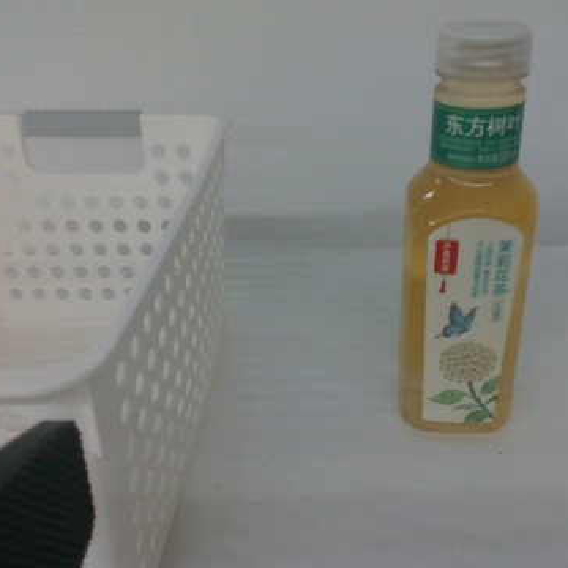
lateral move to align with the dustbin seen at (40, 330)	199 mm left
hand lateral shift for the yellow bottle seen at (467, 237)	54 mm right
the dustbin seen at (40, 330) camera depth	471 mm
